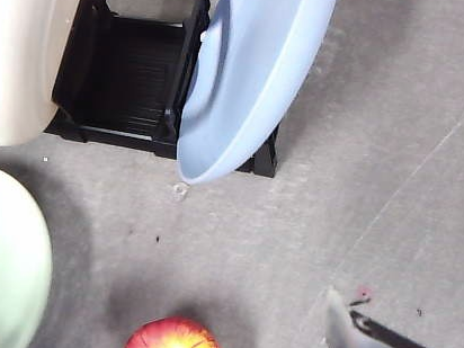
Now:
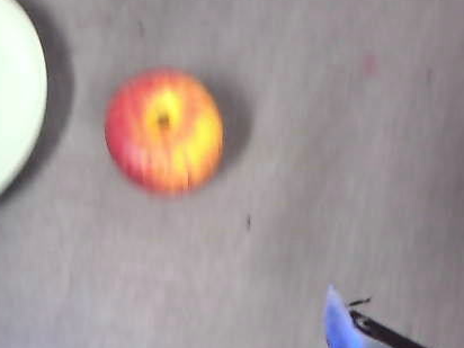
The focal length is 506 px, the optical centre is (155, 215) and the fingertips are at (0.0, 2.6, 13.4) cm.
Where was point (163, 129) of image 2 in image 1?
out of view
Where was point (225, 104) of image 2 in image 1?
[232, 322]
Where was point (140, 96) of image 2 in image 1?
[151, 345]
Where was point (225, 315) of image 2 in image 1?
out of view
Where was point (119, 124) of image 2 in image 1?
out of view
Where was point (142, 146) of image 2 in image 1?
out of view
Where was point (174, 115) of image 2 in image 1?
out of view
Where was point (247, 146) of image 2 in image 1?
out of view
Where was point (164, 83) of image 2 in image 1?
[172, 337]
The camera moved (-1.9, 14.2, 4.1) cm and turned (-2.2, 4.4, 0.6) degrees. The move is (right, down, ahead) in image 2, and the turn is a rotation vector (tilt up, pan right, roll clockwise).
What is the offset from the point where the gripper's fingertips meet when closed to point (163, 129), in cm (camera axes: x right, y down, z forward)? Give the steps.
Same point in image 1: out of view, so can't triangulate
Depth by eye ≈ 28.9 cm
Right of the camera = (x - centre x) × depth / focal length = (163 - 155) × 28.9 / 506 = 0.5 cm
Down from the camera = (y - centre y) × depth / focal length = (129 - 215) × 28.9 / 506 = -4.9 cm
Offset = (right, down, depth) - fingertips = (0.5, -4.9, 28.9) - (0.0, 2.6, 13.4) = (0.5, -7.5, 15.5) cm
Between the fingers? no
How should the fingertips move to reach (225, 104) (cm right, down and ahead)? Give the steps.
Same point in image 1: (232, 322)
Lens distortion: small
Corrected for the turn = (232, 322) rotated by (2.2, -4.4, -0.6) degrees = (193, 300)
Disparity in y = 300 - 104 = 196 px
Pixels from centre = 300 - 215 = 85 px
Depth = (focal length × move down - pixels from centre × move ahead) / disparity = (506 × 14.2 - 85 × 4.1) / 196 = (7185.2 - 348.5) / 196 = 6836.7 / 196 = 34.9 cm
Right of the camera = (x - centre x) × depth / focal length = (225 - 155) × 34.9 / 506 = 4.8 cm
Down from the camera = (y - centre y) × depth / focal length = (104 - 215) × 34.9 / 506 = -7.7 cm
Offset = (right, down, depth) - fingertips = (4.8, -7.7, 34.9) - (0.0, 2.6, 13.4) = (4.8, -10.3, 21.5) cm
Between the fingers? no
